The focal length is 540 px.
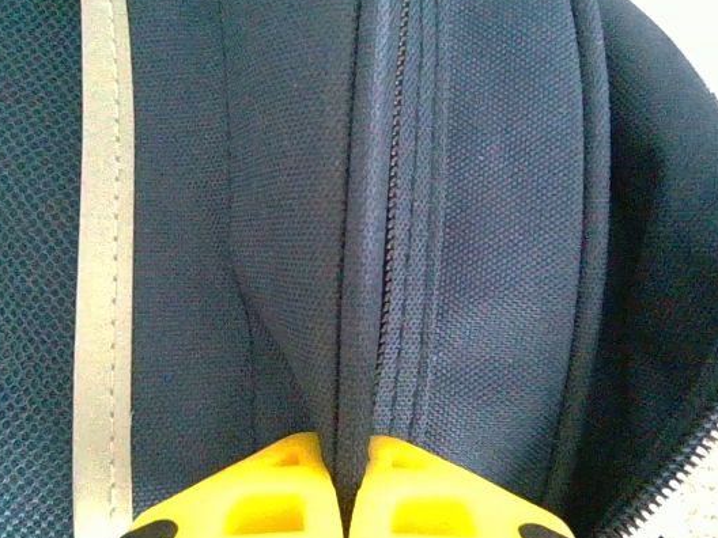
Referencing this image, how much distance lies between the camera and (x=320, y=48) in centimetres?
7.6

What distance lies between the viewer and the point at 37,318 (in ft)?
0.342

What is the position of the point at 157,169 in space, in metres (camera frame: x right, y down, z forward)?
(-0.040, -0.020, 0.106)

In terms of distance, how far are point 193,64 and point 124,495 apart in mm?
85

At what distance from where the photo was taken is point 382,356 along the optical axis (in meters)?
0.083

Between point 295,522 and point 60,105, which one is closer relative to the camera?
point 295,522

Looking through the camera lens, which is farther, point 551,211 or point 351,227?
point 551,211

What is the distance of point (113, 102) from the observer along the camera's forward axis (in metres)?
0.107

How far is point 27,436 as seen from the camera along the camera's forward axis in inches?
4.00

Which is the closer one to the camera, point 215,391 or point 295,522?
point 295,522

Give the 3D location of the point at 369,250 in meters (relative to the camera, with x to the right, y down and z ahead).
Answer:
(0.001, -0.002, 0.073)

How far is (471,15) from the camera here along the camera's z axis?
89 millimetres

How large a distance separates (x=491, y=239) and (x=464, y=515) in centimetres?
4.5

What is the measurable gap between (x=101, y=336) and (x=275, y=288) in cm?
4.1

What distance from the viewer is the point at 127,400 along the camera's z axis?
3.94 inches

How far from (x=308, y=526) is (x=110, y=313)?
0.201 feet

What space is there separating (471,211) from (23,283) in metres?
0.088

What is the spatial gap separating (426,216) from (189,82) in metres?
0.058

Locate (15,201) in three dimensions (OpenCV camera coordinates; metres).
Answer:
(-0.070, -0.014, 0.106)

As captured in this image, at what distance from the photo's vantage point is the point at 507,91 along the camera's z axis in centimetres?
9.3

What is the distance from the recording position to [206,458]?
10.1cm
